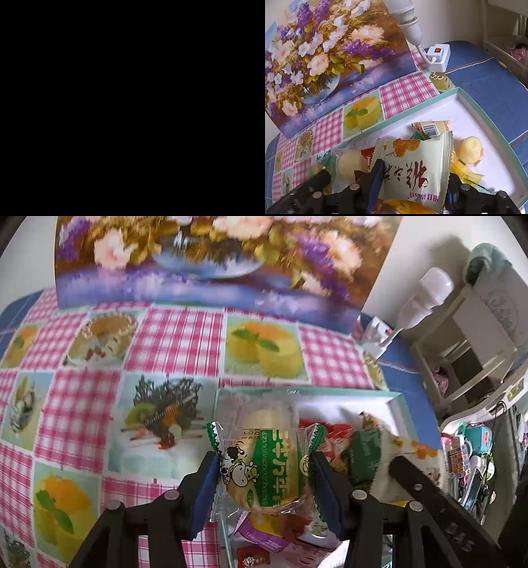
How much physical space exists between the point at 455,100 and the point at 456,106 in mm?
16

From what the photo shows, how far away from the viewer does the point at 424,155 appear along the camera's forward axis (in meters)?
0.088

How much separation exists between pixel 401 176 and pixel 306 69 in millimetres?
380

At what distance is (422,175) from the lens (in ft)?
0.264

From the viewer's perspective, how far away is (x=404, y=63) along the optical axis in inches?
13.18

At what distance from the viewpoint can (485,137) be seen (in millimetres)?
174

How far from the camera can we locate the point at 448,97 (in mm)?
236

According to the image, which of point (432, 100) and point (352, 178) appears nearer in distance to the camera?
point (352, 178)

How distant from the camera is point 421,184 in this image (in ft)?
0.256

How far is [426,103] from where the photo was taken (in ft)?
0.764

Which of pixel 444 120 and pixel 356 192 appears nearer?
pixel 356 192

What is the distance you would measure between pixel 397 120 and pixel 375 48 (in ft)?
0.646

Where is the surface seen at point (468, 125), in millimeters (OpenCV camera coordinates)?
(125, 29, 200)

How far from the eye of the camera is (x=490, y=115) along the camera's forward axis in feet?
0.644

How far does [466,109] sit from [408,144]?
0.565 feet

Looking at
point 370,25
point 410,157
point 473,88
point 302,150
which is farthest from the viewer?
point 302,150

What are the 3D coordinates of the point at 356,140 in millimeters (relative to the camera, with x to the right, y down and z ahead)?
(-77, 62, 236)

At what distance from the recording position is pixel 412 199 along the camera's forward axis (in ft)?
0.253

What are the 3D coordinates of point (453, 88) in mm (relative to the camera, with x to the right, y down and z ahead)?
(124, -45, 267)

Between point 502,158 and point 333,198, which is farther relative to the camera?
point 502,158

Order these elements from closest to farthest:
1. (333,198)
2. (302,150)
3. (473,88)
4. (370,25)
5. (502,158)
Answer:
(333,198) < (502,158) < (473,88) < (370,25) < (302,150)

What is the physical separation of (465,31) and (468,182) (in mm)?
495

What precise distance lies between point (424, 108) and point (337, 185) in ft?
0.717
